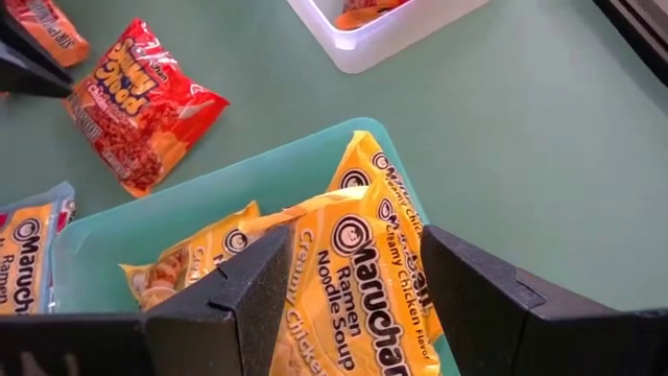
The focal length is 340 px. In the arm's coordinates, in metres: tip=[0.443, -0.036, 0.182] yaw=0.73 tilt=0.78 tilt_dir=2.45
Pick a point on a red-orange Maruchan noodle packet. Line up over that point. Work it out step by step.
Red-orange Maruchan noodle packet: pixel (64, 38)
Spot straight below the gripper: (372, 284)
Offset right in the picture ≈ -0.320 m
Offset up in the picture ≈ 0.266 m
Picture right, in the arm's axes = (cos(yaw), sin(yaw)) = (cos(0.73), sin(0.73)) = (0.745, 0.667)
Picture up, in the arm's axes = (-sin(yaw), cos(yaw)) = (-0.667, 0.745)
Move = offset right · picture right + offset up · picture up = -0.320 · (0.745, 0.667) + 0.266 · (-0.667, 0.745) = (-0.416, -0.015) m
Goal = tip + move = (0.443, -0.036) + (-0.416, -0.015) = (0.027, -0.051) m
Distance to move = √((-0.416)² + (-0.015)²) = 0.416 m
Lined up before the move (within 0.02 m)? 0.416 ≥ 0.02, so no
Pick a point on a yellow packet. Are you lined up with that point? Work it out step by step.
Yellow packet: pixel (351, 332)
Spot straight below the gripper: (372, 284)
Offset right in the picture ≈ -0.012 m
Offset up in the picture ≈ -0.025 m
Picture right, in the arm's axes = (cos(yaw), sin(yaw)) = (cos(0.73), sin(0.73)) = (0.745, 0.667)
Picture up, in the arm's axes = (-sin(yaw), cos(yaw)) = (-0.667, 0.745)
Move = offset right · picture right + offset up · picture up = -0.012 · (0.745, 0.667) + (-0.025) · (-0.667, 0.745) = (0.008, -0.027) m
Goal = tip + move = (0.443, -0.036) + (0.008, -0.027) = (0.451, -0.063) m
Distance to move = √(0.008² + (-0.027)²) = 0.028 m
Lined up (within 0.02 m)? 0.028 ≥ 0.02, so no
